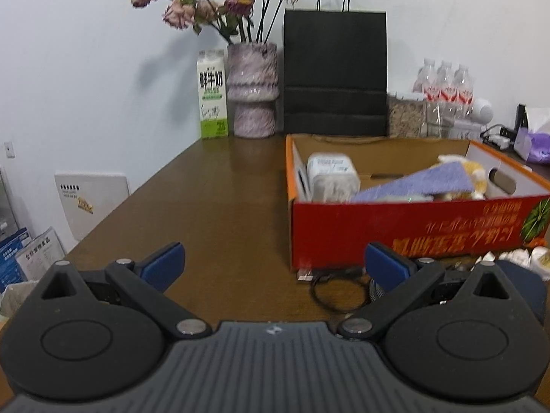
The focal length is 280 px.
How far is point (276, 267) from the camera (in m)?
0.252
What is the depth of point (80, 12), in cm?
71.6
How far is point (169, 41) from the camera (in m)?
0.746
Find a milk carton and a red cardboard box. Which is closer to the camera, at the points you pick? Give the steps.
Milk carton: pixel (212, 94), depth ≈ 69.4 cm
Red cardboard box: pixel (421, 223), depth ≈ 21.5 cm
Comparison: 21.5 < 69.4
Closer to the camera: red cardboard box
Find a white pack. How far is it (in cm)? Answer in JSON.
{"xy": [332, 176], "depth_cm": 35.3}
